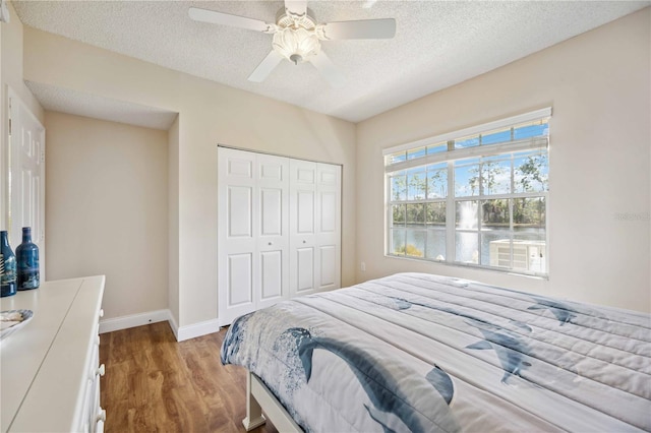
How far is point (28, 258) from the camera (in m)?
1.316
